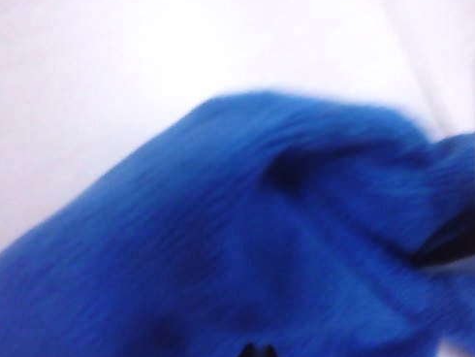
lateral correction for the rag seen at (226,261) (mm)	14 left
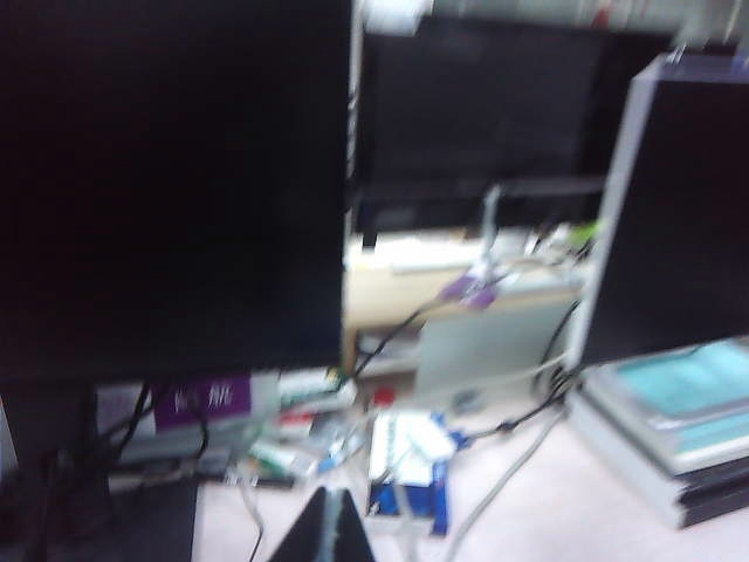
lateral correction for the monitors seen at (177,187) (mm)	138 left
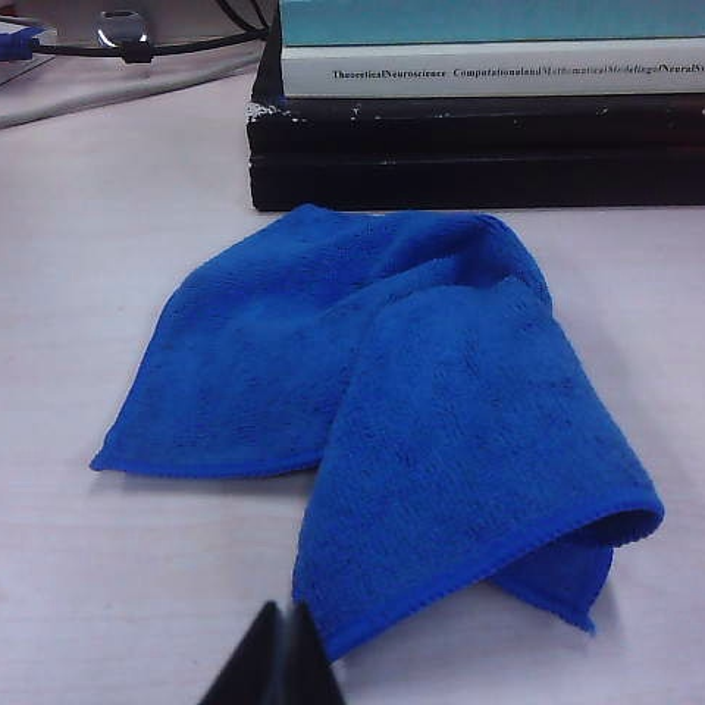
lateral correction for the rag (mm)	27 right
